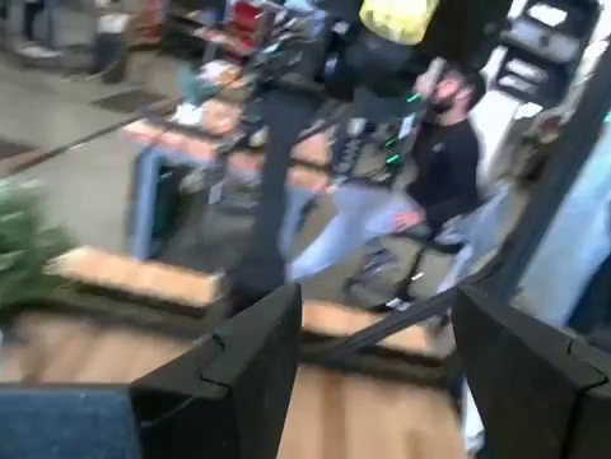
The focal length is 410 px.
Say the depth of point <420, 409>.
About 0.624 m.
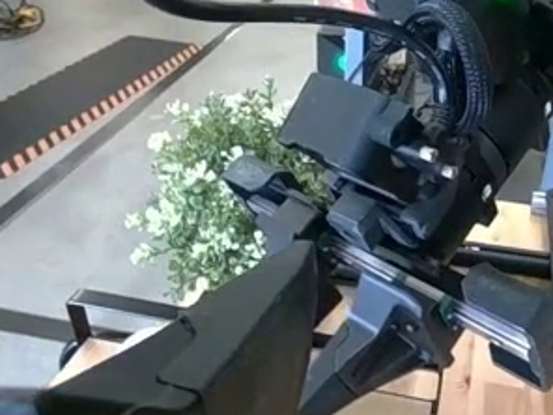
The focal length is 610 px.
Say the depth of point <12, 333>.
About 1.758 m.
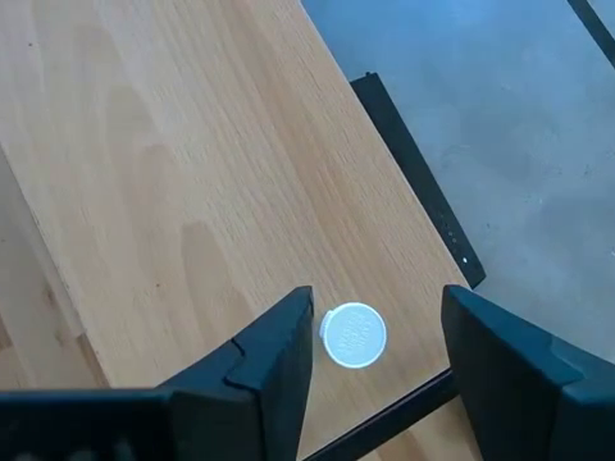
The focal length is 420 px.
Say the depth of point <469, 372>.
About 0.086 m.
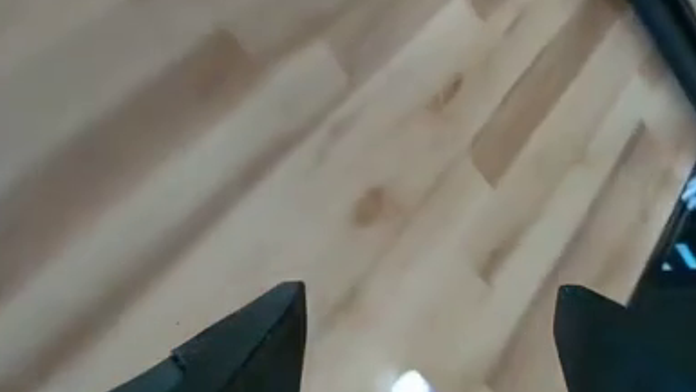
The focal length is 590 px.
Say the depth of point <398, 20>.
About 0.444 m.
